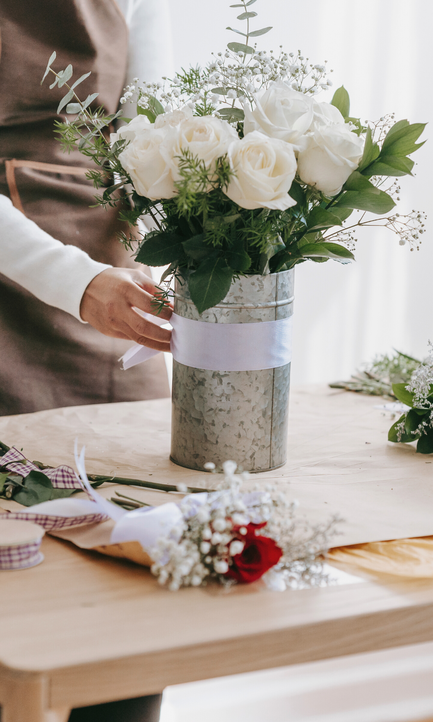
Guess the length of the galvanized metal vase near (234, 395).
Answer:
214 millimeters.
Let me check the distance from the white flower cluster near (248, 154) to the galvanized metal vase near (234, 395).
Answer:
272 millimeters.
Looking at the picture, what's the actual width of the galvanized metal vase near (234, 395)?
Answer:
129 millimeters.
